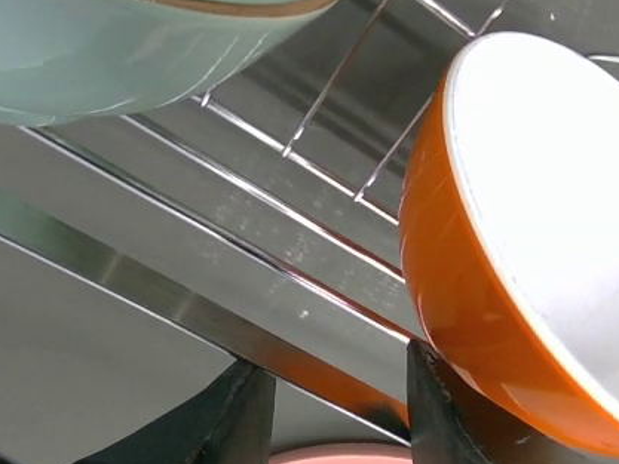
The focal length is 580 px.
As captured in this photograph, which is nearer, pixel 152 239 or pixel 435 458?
pixel 435 458

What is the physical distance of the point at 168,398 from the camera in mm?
265

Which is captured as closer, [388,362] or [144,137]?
[144,137]

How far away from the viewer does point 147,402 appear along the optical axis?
0.874ft

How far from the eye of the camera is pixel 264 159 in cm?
21.6

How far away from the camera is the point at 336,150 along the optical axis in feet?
0.70

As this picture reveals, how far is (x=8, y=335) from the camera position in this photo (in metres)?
0.25

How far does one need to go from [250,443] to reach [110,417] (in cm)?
19.3

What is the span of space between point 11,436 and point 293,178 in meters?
0.19

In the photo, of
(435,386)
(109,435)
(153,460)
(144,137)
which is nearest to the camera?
(153,460)

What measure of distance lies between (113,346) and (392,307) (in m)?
0.12

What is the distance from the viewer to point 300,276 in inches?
9.33

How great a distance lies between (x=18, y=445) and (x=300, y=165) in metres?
0.20

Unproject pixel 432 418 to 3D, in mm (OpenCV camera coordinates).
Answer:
(21, 32, 96)

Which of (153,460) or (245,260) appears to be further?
(245,260)

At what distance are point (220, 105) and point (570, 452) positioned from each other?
6.54 inches

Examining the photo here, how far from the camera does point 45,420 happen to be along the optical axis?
10.71 inches

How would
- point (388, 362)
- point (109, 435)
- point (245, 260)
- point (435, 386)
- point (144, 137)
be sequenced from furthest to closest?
point (109, 435) > point (388, 362) > point (245, 260) > point (144, 137) > point (435, 386)

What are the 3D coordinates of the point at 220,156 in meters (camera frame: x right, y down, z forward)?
(-0.032, -0.027, 0.216)

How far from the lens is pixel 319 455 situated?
0.886 ft

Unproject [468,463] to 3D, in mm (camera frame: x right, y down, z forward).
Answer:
(20, 29, 71)

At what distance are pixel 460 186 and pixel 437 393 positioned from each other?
4.0 cm

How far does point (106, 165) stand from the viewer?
218 millimetres
